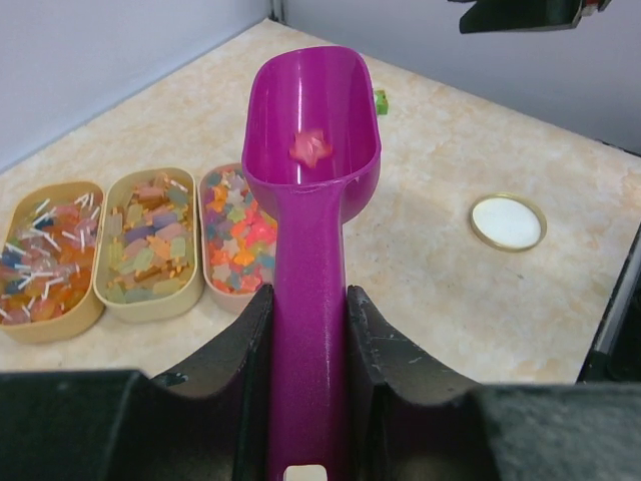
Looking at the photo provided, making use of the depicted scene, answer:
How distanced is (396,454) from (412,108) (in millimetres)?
652

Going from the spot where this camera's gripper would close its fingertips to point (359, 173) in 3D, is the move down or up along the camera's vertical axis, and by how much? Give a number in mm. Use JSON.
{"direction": "up", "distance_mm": 44}

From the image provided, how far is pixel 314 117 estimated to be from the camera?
21.9cm

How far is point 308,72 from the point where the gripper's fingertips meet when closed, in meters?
0.131

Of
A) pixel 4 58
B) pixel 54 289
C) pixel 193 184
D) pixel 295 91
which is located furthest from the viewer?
pixel 4 58

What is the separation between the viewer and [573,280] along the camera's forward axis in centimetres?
46.9

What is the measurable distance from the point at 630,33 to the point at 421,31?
298 millimetres

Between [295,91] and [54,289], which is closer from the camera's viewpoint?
[295,91]

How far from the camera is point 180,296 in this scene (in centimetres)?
41.4

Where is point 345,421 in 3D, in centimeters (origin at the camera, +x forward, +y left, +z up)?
(10.6, -0.6, -4.4)

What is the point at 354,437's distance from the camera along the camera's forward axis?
0.103 metres

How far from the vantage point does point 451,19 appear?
686mm

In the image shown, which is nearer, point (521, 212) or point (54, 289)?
point (54, 289)

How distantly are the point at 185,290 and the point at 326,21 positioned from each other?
636mm

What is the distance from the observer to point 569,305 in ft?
1.477

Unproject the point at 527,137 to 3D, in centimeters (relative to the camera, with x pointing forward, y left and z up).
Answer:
(61.6, -29.3, 14.6)

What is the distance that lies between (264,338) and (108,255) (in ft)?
1.336

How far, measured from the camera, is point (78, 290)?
424mm

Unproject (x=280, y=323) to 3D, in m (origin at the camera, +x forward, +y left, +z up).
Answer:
(0.123, 0.011, -0.023)

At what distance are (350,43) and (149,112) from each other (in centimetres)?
40.3

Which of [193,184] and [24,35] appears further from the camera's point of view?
[24,35]

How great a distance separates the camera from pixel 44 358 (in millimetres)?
413

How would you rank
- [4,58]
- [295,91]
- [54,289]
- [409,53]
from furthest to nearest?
[409,53] → [4,58] → [54,289] → [295,91]

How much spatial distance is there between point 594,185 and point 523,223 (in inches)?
5.14

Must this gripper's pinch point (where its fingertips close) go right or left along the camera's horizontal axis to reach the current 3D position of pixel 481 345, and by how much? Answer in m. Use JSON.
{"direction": "right", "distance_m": 0.159}

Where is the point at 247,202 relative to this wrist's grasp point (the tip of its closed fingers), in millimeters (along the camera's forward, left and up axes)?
(360, 83, 64)

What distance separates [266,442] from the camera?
0.101 m
